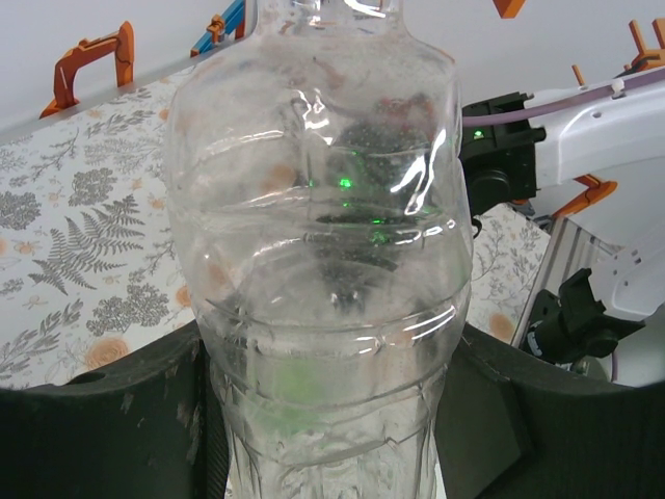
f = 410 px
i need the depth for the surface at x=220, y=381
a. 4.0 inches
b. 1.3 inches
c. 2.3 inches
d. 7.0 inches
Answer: a
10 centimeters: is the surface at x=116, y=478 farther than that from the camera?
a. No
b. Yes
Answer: a
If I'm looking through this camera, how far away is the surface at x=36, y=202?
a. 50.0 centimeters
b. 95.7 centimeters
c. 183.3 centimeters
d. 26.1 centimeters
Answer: a
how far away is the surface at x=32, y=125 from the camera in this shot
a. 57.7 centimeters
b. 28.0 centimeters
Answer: a
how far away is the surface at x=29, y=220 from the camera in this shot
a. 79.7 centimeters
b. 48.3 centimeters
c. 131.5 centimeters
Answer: b
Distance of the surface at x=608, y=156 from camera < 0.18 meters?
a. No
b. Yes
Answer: a
